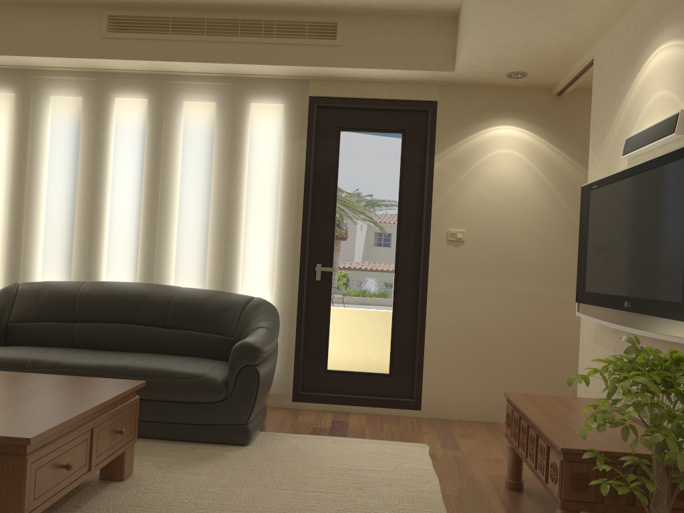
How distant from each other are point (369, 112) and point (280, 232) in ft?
3.86

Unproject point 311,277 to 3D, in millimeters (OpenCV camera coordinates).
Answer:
(-240, 166, 4686)

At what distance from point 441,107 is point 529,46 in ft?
3.18

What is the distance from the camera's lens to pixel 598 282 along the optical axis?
122 inches

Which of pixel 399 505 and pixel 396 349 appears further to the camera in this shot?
pixel 396 349

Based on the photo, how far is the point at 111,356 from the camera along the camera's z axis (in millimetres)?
3859

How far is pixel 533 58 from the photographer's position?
3974 mm

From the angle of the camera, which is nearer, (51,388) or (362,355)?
(51,388)

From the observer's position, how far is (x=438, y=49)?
14.2ft

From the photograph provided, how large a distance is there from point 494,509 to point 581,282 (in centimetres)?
133

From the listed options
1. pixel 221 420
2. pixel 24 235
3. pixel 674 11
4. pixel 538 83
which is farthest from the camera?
pixel 24 235

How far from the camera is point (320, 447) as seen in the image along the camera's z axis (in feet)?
12.1

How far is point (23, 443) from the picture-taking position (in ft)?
6.80

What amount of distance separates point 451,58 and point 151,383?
3.06 meters

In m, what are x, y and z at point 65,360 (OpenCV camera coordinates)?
(-1.74, 0.65, 3.73)

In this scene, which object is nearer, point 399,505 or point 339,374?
point 399,505

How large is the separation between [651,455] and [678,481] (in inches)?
12.0

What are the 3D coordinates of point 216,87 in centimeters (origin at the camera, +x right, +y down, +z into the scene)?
(-100, -135, 471)

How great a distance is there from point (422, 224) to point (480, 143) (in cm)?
77

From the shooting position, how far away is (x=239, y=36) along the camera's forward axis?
174 inches

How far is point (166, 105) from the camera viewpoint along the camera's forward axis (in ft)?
15.5

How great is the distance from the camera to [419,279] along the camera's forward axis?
462 centimetres

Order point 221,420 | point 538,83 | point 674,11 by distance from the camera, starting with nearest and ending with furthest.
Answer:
point 674,11 → point 221,420 → point 538,83
